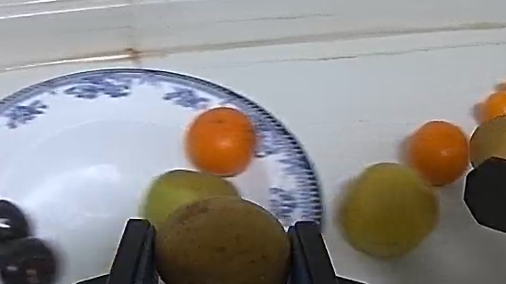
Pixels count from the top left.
Input: Tell me if the green fruit @ (x=387, y=209) would slide into a 0.022 metres opening without touching the sides. (Y/N)
Output: N
Input: Looking at this photo, is the green fruit @ (x=387, y=209) or the blue-patterned plate farther from where the picture was taken?
Output: The blue-patterned plate is farther.
Input: Judging from the image, how far is the green fruit @ (x=387, y=209) from the blue-patterned plate @ (x=76, y=150)?
Output: Somewhere around 0.180 metres.
